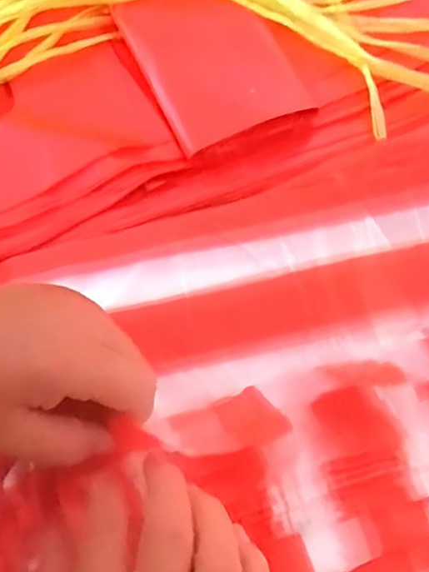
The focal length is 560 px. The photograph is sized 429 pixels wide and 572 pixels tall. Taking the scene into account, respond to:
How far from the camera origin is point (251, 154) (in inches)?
16.82

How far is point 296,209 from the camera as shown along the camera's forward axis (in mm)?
393

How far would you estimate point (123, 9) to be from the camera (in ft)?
1.40

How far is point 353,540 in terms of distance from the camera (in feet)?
1.04

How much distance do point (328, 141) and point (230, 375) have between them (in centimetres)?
20.9

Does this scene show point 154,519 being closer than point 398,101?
Yes

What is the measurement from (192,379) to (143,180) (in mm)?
151

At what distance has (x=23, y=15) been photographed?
404 mm

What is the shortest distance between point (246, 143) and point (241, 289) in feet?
0.41

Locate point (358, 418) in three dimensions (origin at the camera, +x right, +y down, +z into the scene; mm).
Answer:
(73, 67, 304)

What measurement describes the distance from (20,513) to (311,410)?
16.8 cm

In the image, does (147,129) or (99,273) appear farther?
(147,129)

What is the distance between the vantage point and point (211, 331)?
1.176 ft

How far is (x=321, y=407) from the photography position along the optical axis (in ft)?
0.99

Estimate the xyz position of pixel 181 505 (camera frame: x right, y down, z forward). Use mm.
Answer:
(-16, 97, 253)

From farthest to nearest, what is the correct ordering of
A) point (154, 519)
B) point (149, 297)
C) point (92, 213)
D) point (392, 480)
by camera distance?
1. point (92, 213)
2. point (149, 297)
3. point (392, 480)
4. point (154, 519)

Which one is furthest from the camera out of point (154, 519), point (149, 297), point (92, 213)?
point (92, 213)

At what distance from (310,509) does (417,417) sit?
0.07m

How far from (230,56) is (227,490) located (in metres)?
0.33

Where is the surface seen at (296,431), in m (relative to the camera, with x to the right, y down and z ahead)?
(0.041, 0.074, 0.300)

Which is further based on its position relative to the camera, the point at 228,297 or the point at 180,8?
the point at 180,8

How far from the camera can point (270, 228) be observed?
383 millimetres

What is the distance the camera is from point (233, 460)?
0.946 feet
